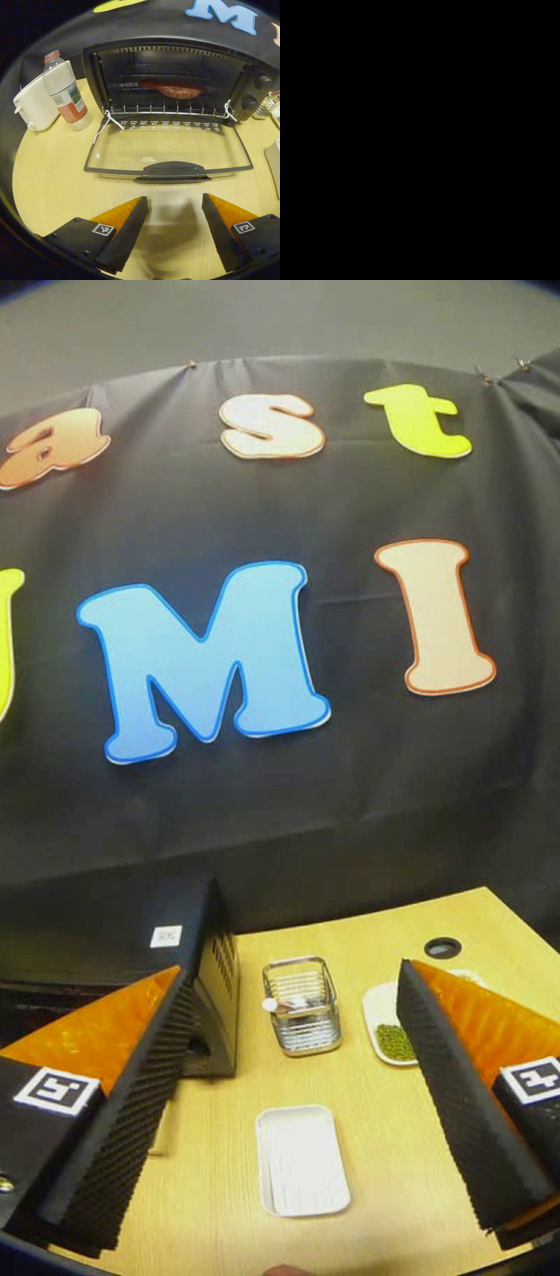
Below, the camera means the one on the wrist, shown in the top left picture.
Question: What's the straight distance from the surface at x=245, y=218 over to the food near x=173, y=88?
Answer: 250 millimeters

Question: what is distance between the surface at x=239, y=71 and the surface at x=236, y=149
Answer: 178 millimeters

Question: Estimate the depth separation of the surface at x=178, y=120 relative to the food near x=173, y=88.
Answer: 39 millimeters

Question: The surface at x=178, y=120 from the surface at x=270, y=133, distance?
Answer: 273 millimeters

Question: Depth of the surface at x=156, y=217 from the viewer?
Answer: 153 millimeters

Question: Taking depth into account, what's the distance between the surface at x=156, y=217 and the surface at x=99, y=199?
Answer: 97 millimeters

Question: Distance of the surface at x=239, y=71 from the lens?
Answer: 133 millimeters

